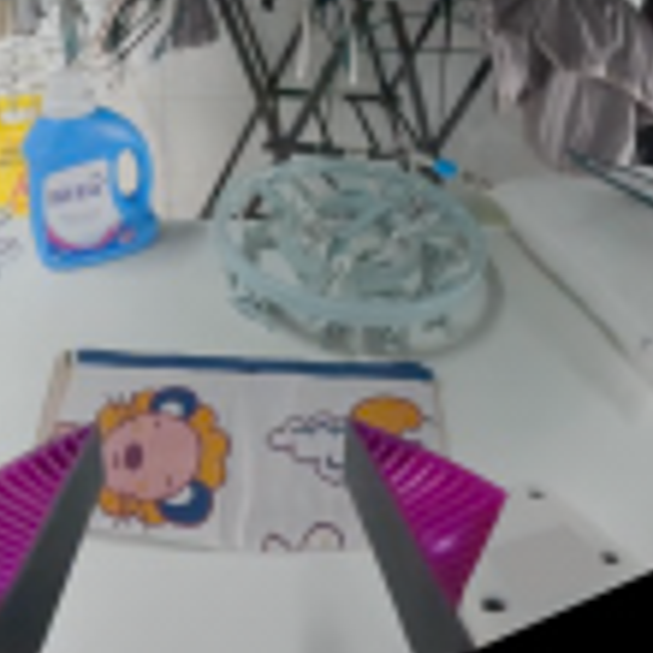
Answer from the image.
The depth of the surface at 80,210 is 520 millimetres.
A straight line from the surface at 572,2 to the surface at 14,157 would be 1601 millimetres long.
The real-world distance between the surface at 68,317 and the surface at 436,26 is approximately 1487 millimetres.
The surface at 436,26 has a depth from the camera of 1454 millimetres.
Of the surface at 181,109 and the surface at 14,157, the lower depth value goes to the surface at 14,157.
